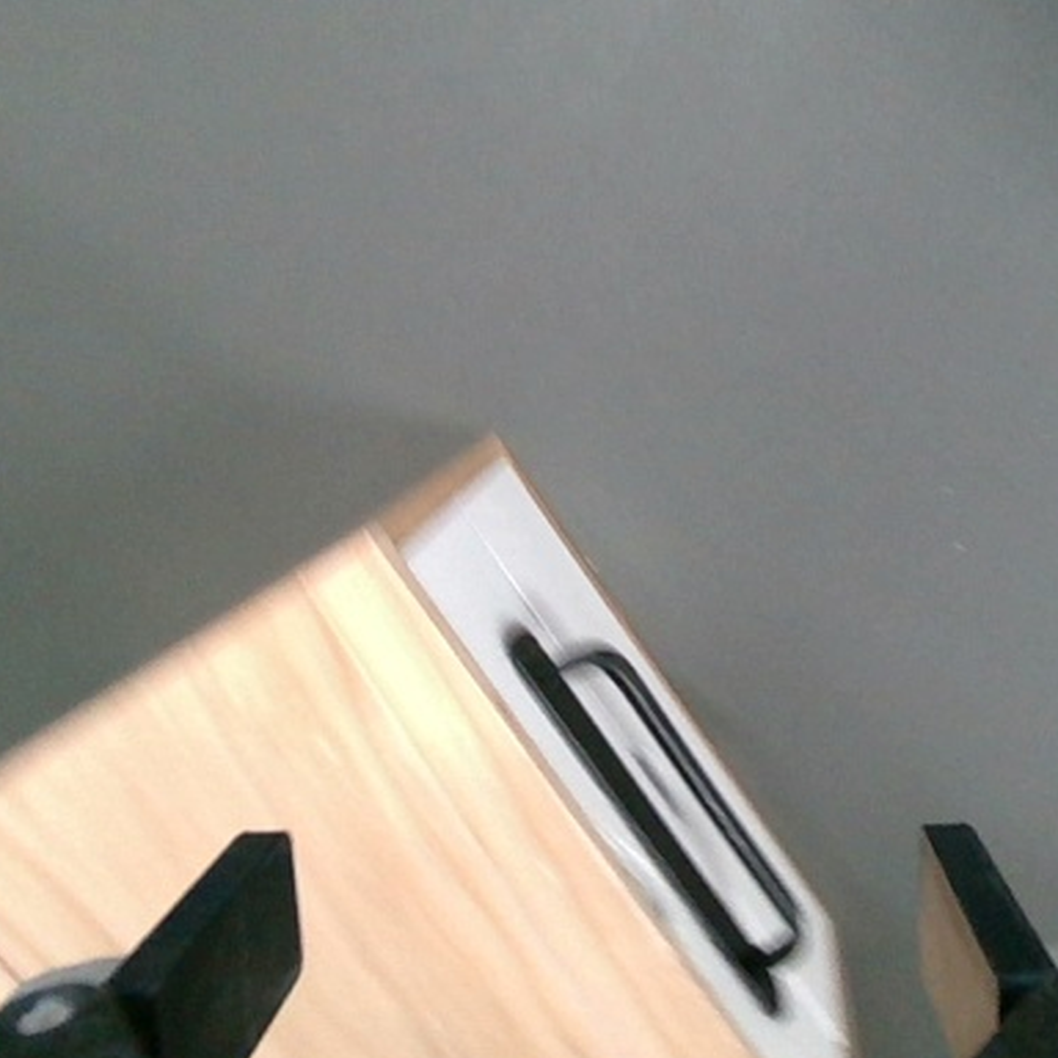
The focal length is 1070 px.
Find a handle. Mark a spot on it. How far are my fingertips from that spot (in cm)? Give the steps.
Where the fingertips would meet: at (611, 897), depth ≈ 16.4 cm
Handle: at (753, 962), depth ≈ 45.6 cm
Ahead = object depth - fingertip depth = 45.6 - 16.4 = 29.2 cm
Right of the fingertips ≈ 4.3 cm
Down from the fingertips ≈ 13.9 cm
Straight-line distance = √(ahead² + right² + down²) = √(29.2² + 4.3² + 13.9²) = 32.6 cm
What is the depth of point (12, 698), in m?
0.627
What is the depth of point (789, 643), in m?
0.593
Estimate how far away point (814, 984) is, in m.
0.526
